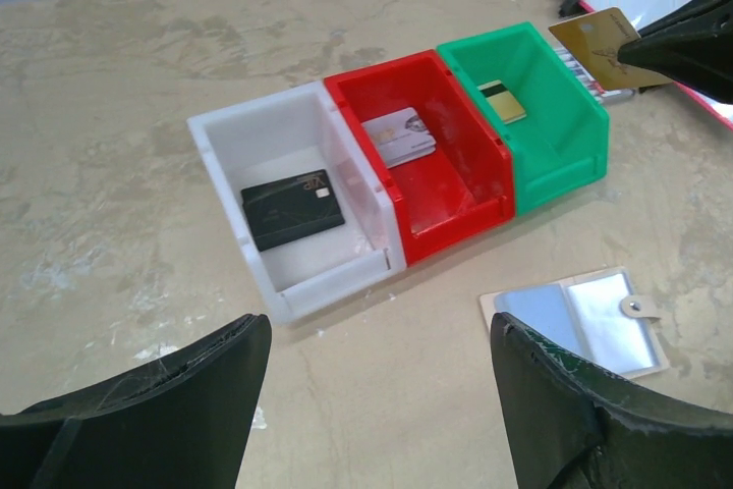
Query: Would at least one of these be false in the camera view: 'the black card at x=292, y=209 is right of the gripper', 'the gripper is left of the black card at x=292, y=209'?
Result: yes
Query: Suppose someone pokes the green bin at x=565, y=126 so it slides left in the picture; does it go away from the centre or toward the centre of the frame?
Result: toward the centre
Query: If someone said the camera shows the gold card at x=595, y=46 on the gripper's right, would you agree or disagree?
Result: agree
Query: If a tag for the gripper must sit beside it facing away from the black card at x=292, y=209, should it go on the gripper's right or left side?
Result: right
